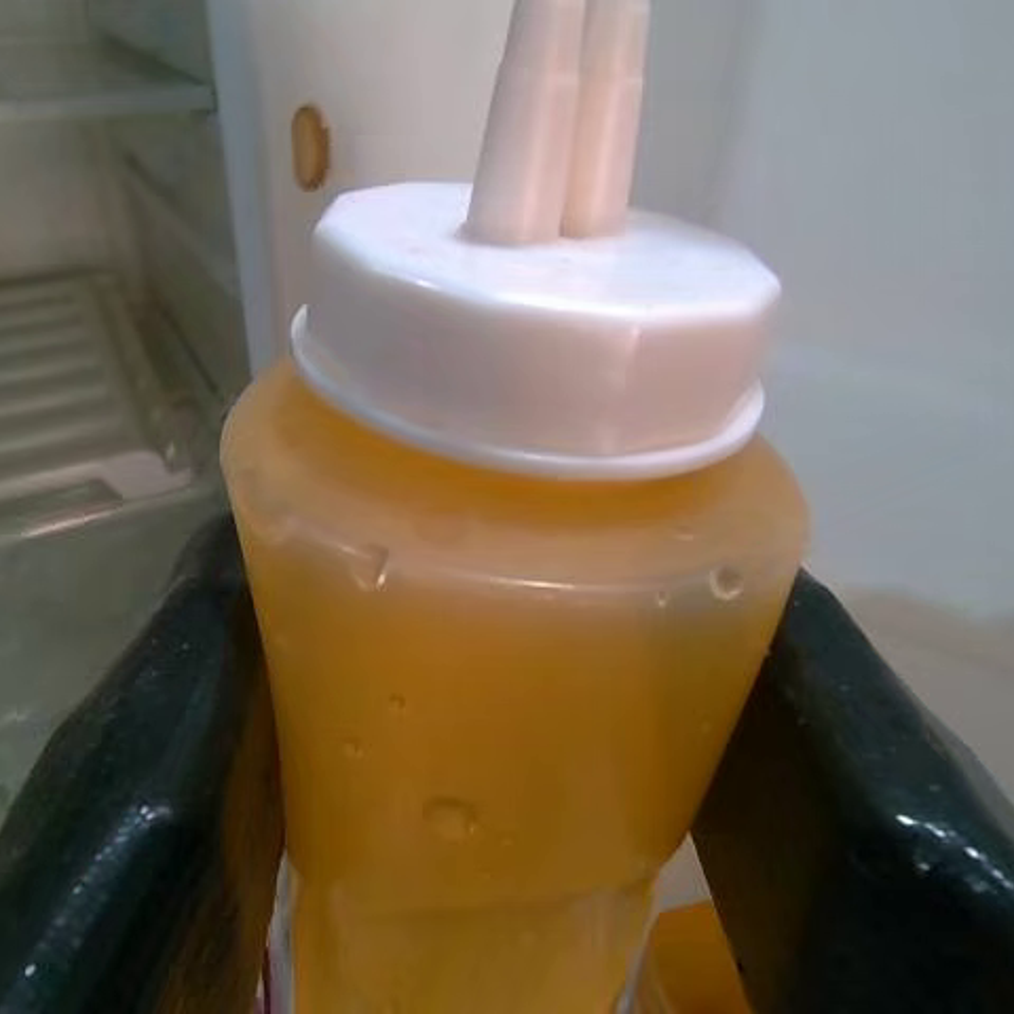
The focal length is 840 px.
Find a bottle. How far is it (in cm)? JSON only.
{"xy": [522, 527], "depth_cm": 5.7}
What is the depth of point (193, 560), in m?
0.071
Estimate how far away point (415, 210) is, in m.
0.067
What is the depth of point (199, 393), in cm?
41.6
